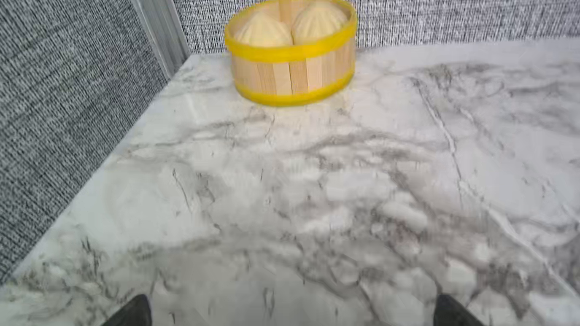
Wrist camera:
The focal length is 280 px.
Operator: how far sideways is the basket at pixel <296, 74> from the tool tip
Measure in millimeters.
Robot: Maybe 13 mm right.
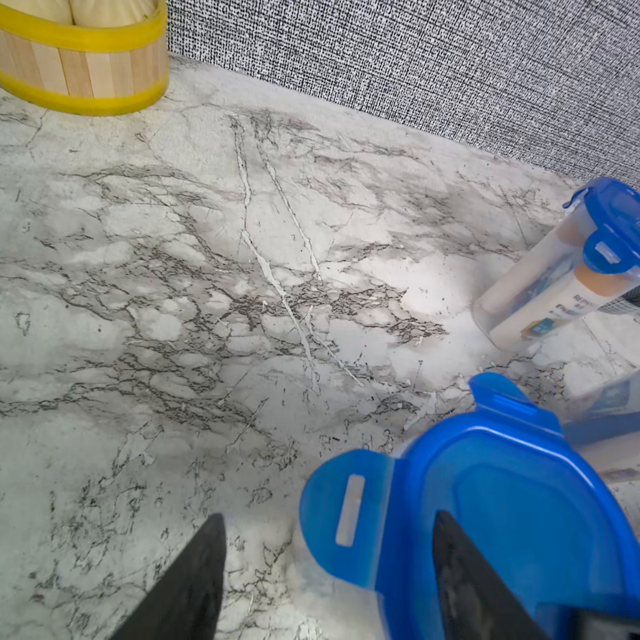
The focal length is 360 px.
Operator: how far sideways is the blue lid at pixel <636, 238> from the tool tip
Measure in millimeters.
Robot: Maybe 216 mm right.
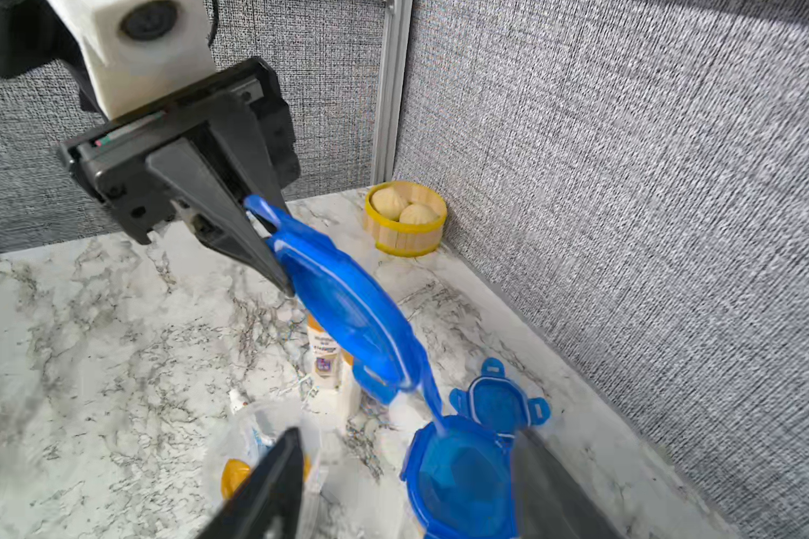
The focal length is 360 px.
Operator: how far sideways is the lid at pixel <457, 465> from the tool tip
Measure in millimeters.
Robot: Maybe 35 mm right.
